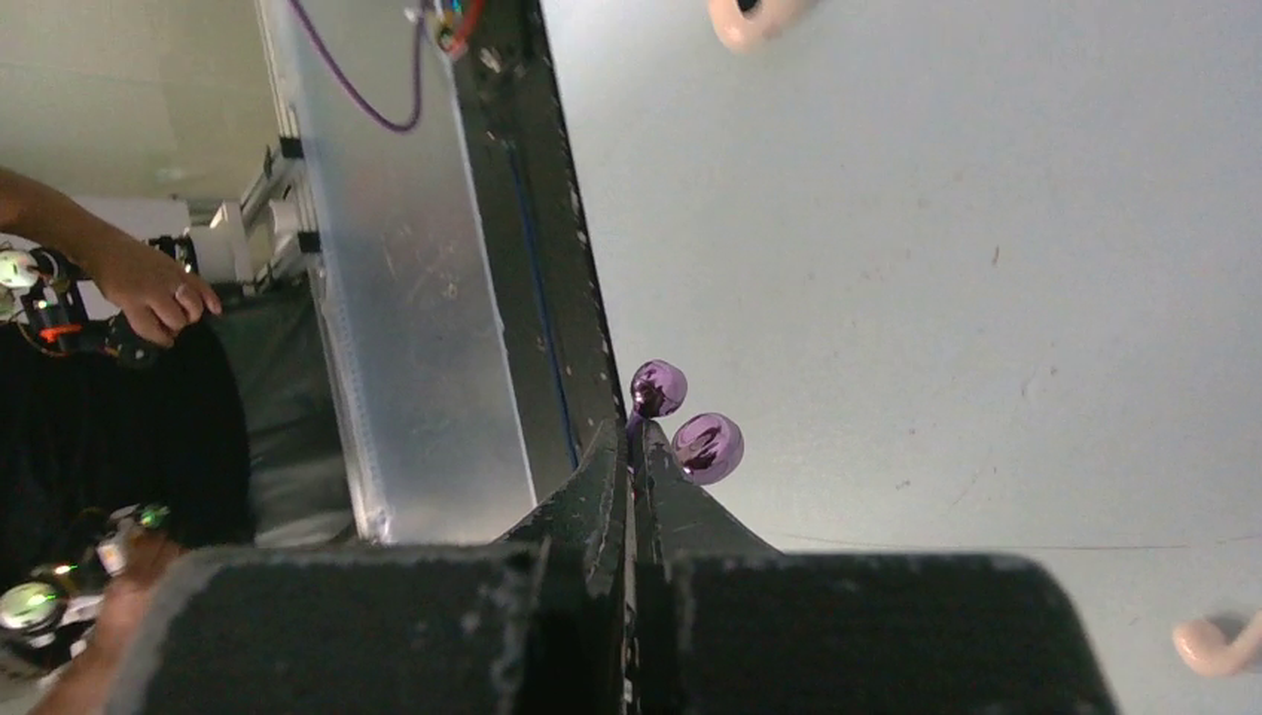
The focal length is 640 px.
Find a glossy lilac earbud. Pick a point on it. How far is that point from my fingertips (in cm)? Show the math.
Where the fingertips would meet: at (634, 434), depth ≈ 14.9 cm
Glossy lilac earbud: at (706, 449), depth ≈ 14.5 cm
Ahead = object depth − fingertip depth = 14.5 − 14.9 = -0.4 cm
Right of the fingertips ≈ 1.6 cm
Down from the fingertips ≈ 0.3 cm
Distance = √(ahead² + right² + down²) = √((-0.4)² + 1.6² + 0.3²) = 1.7 cm
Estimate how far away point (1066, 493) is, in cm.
24.9
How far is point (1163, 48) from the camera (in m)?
0.21
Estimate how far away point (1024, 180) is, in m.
0.24
